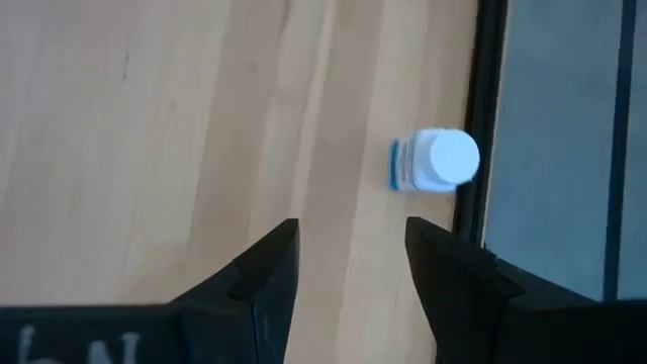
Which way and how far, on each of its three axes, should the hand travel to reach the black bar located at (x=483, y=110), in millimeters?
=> Should be 145 mm right, 5 mm up and 227 mm forward.
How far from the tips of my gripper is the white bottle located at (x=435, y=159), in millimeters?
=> roughly 146 mm
